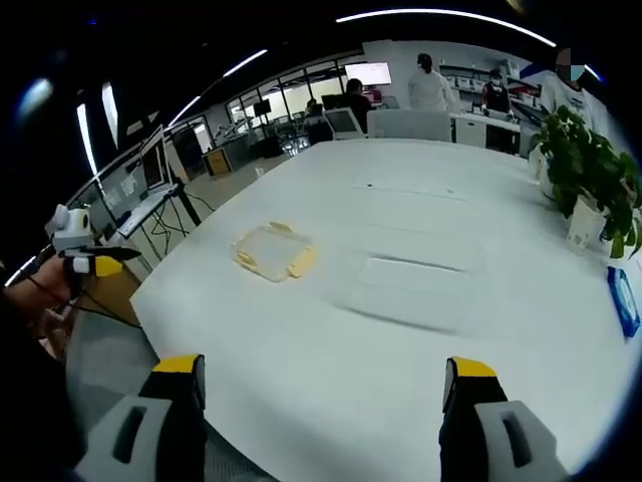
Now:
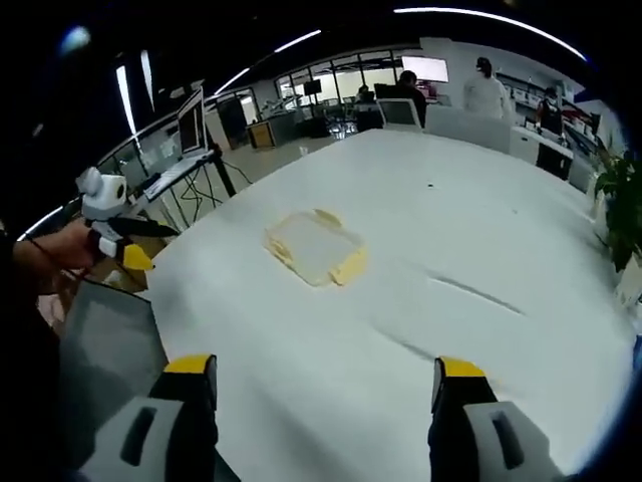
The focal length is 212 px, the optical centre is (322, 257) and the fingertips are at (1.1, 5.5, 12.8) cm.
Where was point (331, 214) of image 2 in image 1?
[283, 224]
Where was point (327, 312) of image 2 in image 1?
[288, 299]
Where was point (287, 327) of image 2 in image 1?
[258, 317]
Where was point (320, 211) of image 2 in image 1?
[274, 223]
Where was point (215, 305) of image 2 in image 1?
[198, 316]
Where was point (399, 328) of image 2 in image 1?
[349, 301]
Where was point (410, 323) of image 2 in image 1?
[358, 295]
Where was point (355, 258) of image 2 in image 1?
[306, 254]
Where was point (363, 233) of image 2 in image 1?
[313, 233]
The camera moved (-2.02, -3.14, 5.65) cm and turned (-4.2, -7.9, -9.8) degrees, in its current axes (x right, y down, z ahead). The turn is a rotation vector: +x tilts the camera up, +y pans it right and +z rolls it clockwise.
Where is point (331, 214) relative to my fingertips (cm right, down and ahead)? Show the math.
Same point in image 1: (283, 224)
Lens distortion: too large to triangulate
Depth by eye ≈ 33.8 cm
Right of the camera = (x - centre x) × depth / focal length = (331 - 322) × 33.8 / 212 = 1.4 cm
Down from the camera = (y - centre y) × depth / focal length = (214 - 257) × 33.8 / 212 = -6.9 cm
From the fingertips = (right, down, depth) - fingertips = (1.4, -6.9, 33.8) - (1.1, 5.5, 12.8) = (0.3, -12.4, 21.0) cm
Between the fingers? no
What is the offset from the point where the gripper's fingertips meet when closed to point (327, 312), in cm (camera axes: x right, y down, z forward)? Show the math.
Same point in image 1: (288, 299)
Lens distortion: small
Without the rotation = (288, 299) rotated by (4.2, 7.9, 9.8) degrees = (312, 279)
Disparity in y = 279 - 312 = -33 px
Pixels from centre = 279 - 257 = 22 px
Depth = (focal length × move down - pixels from centre × move ahead) / disparity = (212 × (-3.14) - 22 × 5.65) / (-33) = (-665.68 - 124.3) / (-33) = -789.98 / (-33) = 23.9 cm
Right of the camera ≈ 0.6 cm
Down from the camera ≈ 6.4 cm
From the fingertips = (right, down, depth) - fingertips = (0.6, 6.4, 23.9) - (1.1, 5.5, 12.8) = (-0.5, 0.9, 11.1) cm
Between the fingers? no
